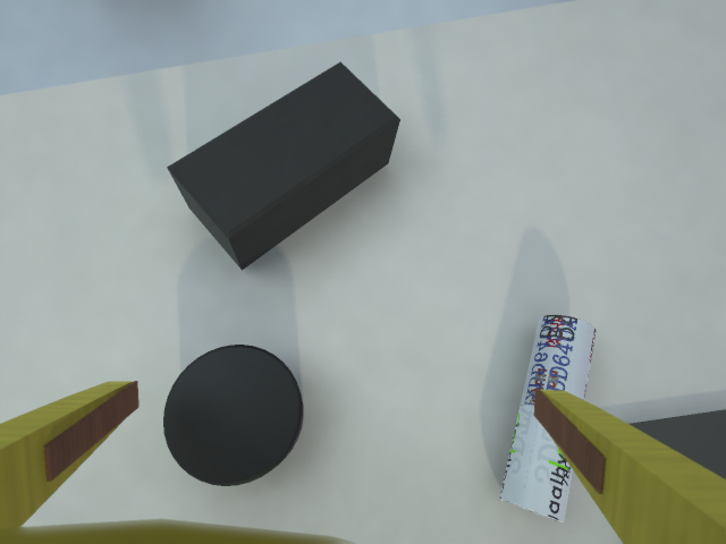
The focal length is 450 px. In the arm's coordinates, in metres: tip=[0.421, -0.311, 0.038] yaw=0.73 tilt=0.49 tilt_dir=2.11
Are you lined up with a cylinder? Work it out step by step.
Cylinder: at (233, 415)
Where the gripper would land: (329, 408)
Error right in the image ≈ -0.031 m
Error up in the image ≈ -0.005 m
Image right, in the arm's axes = (cos(yaw), sin(yaw)) = (cos(0.73), sin(0.73)) = (0.745, 0.667)
Image up, in the arm's axes = (-sin(yaw), cos(yaw)) = (-0.667, 0.745)
Move = error right × image right + error up × image up = -0.031 × (0.745, 0.667) + (-0.005) × (-0.667, 0.745) = (-0.020, -0.024) m
Goal = tip + move = (0.421, -0.311) + (-0.020, -0.024) = (0.401, -0.335) m
Distance to move = √((-0.020)² + (-0.024)²) = 0.031 m
Lined up (within 0.02 m)? 0.031 ≥ 0.02, so no
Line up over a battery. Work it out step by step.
Battery: at (532, 447)
Where the gripper would land: (329, 408)
Error right in the image ≈ 0.069 m
Error up in the image ≈ -0.012 m
Image right, in the arm's axes = (cos(yaw), sin(yaw)) = (cos(0.73), sin(0.73)) = (0.745, 0.667)
Image up, in the arm's axes = (-sin(yaw), cos(yaw)) = (-0.667, 0.745)
Move = error right × image right + error up × image up = 0.069 × (0.745, 0.667) + (-0.012) × (-0.667, 0.745) = (0.059, 0.037) m
Goal = tip + move = (0.421, -0.311) + (0.059, 0.037) = (0.480, -0.274) m
Distance to move = √(0.059² + 0.037²) = 0.070 m
Lined up already (within 0.02 m)? 0.070 ≥ 0.02, so no
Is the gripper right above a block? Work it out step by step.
Block: at (287, 163)
Where the gripper would land: (329, 408)
Error right in the image ≈ -0.021 m
Error up in the image ≈ 0.083 m
Image right, in the arm's axes = (cos(yaw), sin(yaw)) = (cos(0.73), sin(0.73)) = (0.745, 0.667)
Image up, in the arm's axes = (-sin(yaw), cos(yaw)) = (-0.667, 0.745)
Move = error right × image right + error up × image up = -0.021 × (0.745, 0.667) + 0.083 × (-0.667, 0.745) = (-0.071, 0.048) m
Goal = tip + move = (0.421, -0.311) + (-0.071, 0.048) = (0.350, -0.263) m
Distance to move = √((-0.071)² + 0.048²) = 0.086 m
Lined up (within 0.02 m)? 0.086 ≥ 0.02, so no
